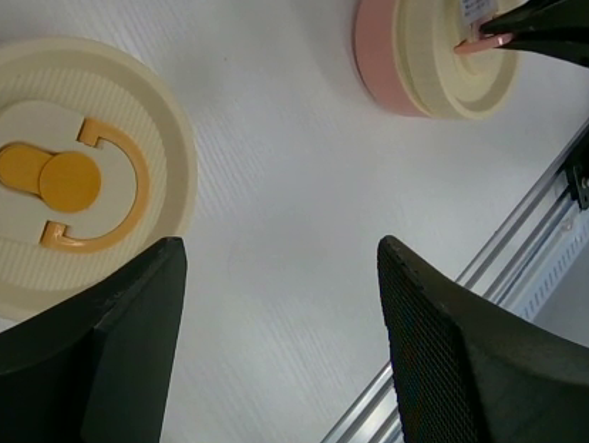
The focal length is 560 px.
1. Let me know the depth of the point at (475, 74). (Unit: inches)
14.8
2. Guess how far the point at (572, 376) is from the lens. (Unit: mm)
63
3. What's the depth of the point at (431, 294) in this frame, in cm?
10.4
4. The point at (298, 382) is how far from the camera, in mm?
406
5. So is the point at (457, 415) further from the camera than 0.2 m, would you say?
no
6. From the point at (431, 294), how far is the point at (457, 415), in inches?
1.0
